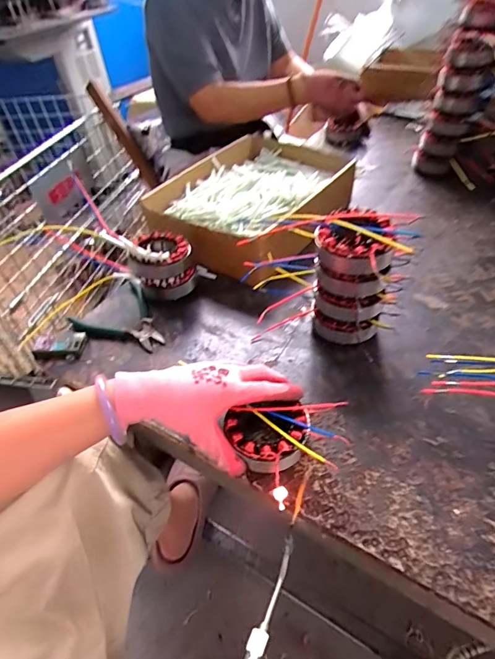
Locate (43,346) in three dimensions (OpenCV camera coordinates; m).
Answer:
(-0.276, 0.023, 0.558)

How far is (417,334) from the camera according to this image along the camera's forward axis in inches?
21.17

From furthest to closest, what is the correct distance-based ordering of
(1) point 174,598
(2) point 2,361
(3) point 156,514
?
1. (2) point 2,361
2. (1) point 174,598
3. (3) point 156,514

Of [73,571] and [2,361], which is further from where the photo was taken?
[2,361]

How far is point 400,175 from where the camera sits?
845mm

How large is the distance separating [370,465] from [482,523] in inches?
4.13

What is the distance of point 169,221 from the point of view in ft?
2.078

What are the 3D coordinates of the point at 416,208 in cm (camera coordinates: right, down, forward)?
(31.3, -22.5, 76.3)

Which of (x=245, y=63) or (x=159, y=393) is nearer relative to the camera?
(x=159, y=393)

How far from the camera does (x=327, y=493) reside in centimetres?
40.0

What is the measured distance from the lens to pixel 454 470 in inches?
15.99

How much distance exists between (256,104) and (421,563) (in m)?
0.893

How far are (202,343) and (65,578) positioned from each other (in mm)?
293

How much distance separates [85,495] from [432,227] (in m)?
0.660

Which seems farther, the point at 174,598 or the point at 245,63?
the point at 245,63

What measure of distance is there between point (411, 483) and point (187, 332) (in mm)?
340

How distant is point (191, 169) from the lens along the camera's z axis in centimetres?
73.8

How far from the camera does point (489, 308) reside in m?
0.566

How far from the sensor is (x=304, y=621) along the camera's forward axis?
788 mm

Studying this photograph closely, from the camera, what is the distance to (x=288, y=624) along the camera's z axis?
785mm

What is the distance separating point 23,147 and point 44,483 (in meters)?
1.579

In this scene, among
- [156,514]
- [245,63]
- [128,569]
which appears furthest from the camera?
[245,63]

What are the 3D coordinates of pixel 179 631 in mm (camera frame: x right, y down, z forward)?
(-132, 586, 797)
